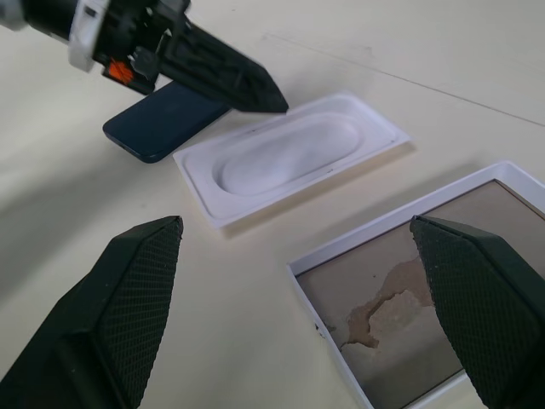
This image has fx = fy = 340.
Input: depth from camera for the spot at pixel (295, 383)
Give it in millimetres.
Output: 161 mm
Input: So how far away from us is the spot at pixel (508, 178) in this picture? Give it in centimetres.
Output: 21.7 cm
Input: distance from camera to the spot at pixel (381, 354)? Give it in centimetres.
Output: 16.2 cm
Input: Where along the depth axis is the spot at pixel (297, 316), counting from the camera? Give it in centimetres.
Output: 18.3 cm
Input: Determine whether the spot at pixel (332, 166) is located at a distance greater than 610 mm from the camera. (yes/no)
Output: No
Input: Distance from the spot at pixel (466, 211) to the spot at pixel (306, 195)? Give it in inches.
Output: 3.9 in
